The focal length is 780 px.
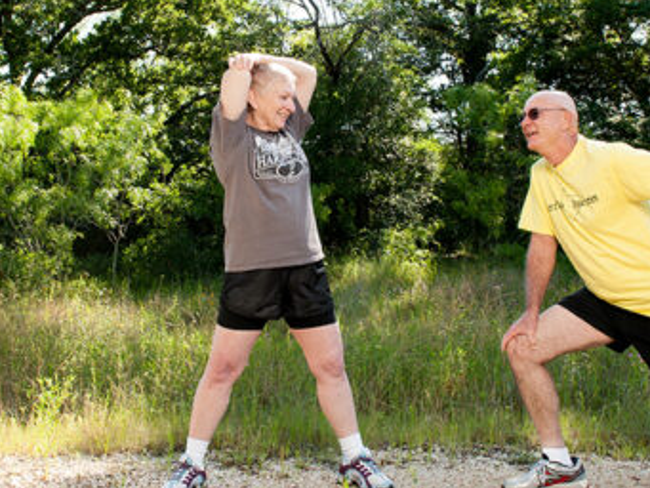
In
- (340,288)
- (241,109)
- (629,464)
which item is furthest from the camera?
(340,288)

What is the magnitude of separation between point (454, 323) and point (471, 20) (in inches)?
790

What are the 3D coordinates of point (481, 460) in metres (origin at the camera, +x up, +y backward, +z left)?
(-1.27, -4.60, -0.92)

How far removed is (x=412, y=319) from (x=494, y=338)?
1710mm

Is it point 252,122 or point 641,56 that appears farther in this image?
point 641,56

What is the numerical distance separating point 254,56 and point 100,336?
465cm

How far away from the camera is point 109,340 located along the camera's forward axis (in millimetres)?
7581

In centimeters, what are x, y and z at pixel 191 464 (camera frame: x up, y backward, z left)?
(-113, -397, 69)

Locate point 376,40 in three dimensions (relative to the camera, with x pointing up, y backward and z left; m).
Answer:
(5.04, -19.36, -1.27)

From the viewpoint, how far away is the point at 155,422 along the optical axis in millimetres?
5266

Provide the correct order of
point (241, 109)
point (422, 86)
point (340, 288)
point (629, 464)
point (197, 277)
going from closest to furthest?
1. point (241, 109)
2. point (629, 464)
3. point (340, 288)
4. point (197, 277)
5. point (422, 86)

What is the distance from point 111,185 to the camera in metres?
14.4

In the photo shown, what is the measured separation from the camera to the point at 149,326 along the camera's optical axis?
8801 millimetres

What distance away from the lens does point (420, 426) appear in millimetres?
5218

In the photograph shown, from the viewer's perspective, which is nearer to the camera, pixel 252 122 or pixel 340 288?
pixel 252 122

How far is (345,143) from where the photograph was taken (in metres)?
19.5

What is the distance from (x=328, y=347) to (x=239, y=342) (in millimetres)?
457

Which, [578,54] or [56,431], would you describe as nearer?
[56,431]

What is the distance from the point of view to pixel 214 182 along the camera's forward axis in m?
20.3

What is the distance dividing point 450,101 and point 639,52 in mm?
5902

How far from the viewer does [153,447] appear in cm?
488

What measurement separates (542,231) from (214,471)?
2.25 metres

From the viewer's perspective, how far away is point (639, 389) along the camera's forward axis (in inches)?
237
